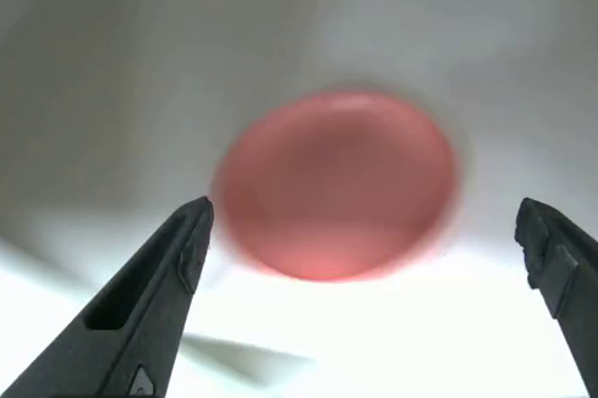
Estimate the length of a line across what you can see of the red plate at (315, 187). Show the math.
Actual size: about 17.7 cm
Edge pixels: (213, 187), (456, 187)
Size in the image = 456 - 213 = 243 px
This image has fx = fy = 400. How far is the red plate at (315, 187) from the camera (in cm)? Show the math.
Depth = focal length * actual size / size in the image = 400 * 17.7 / 243 = 29.1 cm
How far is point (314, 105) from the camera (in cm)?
31.1
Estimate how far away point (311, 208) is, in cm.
28.0
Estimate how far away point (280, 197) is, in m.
0.287
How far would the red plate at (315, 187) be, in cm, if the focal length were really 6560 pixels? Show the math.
Depth = focal length * actual size / size in the image = 6560 * 17.7 / 243 = 477.8 cm
